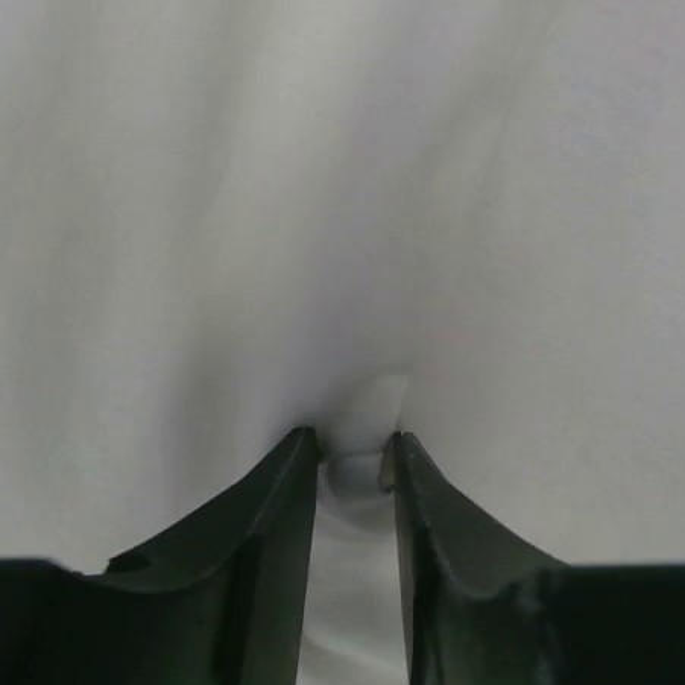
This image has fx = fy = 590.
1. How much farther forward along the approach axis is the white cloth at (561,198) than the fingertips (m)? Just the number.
0.039
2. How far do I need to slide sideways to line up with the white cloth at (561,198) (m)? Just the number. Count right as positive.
+0.050
